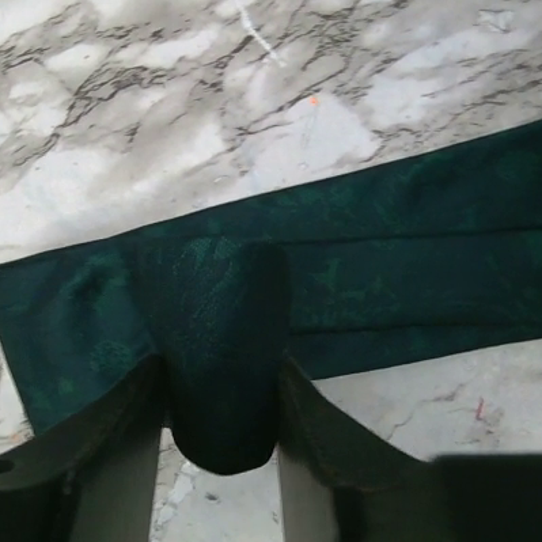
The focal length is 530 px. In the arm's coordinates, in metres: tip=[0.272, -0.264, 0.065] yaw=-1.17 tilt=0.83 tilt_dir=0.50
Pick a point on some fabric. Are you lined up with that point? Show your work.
Fabric: at (525, 232)
Going straight down, the gripper lands at: (219, 367)
Gap right in the image ≈ 0.097 m
Gap up in the image ≈ 0.039 m
Image right, in the arm's axes = (cos(yaw), sin(yaw)) = (cos(-1.17), sin(-1.17)) = (0.390, -0.921)
Image up, in the arm's axes = (-sin(yaw), cos(yaw)) = (0.921, 0.390)
Move = gap right × image right + gap up × image up = 0.097 × (0.390, -0.921) + 0.039 × (0.921, 0.390) = (0.074, -0.074) m
Target = tip + move = (0.272, -0.264) + (0.074, -0.074) = (0.346, -0.338) m
Length of the move = √(0.074² + (-0.074)²) = 0.105 m
Lined up (within 0.02 m)? 0.105 ≥ 0.02, so no
